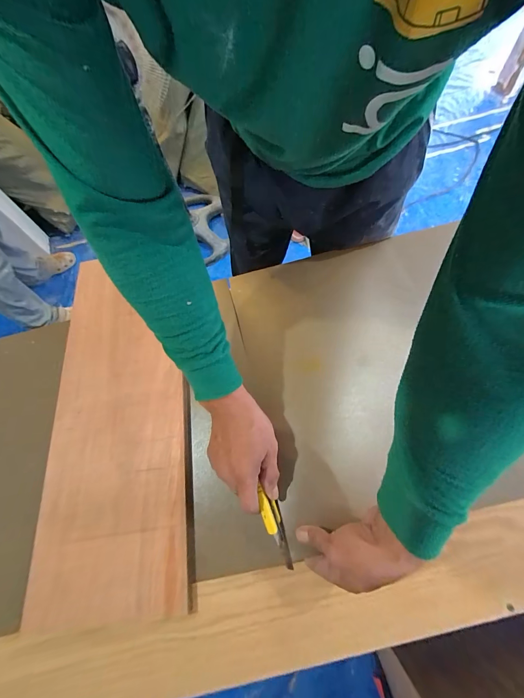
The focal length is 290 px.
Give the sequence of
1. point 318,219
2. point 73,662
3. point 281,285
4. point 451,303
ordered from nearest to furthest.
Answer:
point 451,303 < point 73,662 < point 318,219 < point 281,285

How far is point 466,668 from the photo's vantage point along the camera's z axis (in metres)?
0.415

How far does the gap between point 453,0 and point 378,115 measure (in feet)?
0.276

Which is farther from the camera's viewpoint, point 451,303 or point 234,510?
point 234,510

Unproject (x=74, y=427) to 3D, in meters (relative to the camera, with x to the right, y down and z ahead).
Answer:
(-0.326, 0.136, 0.511)

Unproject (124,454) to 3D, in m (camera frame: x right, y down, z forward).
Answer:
(-0.227, 0.175, 0.487)

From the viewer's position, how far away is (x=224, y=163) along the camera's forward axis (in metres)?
0.565

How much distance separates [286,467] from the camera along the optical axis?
17.03 inches

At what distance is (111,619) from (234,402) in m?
0.345

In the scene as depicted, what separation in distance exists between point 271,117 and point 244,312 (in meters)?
0.384

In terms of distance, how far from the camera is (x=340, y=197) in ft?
1.738

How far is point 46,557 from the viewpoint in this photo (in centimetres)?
42.8

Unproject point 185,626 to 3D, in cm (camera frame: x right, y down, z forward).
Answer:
(-10.4, 37.4, 39.6)

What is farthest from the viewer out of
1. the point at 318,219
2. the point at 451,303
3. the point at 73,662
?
the point at 318,219

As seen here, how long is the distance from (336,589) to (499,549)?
0.782ft

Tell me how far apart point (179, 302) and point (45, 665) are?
0.513 m

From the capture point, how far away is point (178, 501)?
0.447 metres

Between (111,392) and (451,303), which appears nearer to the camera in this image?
(451,303)

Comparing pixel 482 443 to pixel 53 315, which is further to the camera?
pixel 53 315

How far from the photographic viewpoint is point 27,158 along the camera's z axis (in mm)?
1454

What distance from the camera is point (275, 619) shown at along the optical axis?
1.302 ft

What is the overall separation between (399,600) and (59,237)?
2.136 meters

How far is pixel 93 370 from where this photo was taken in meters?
0.555
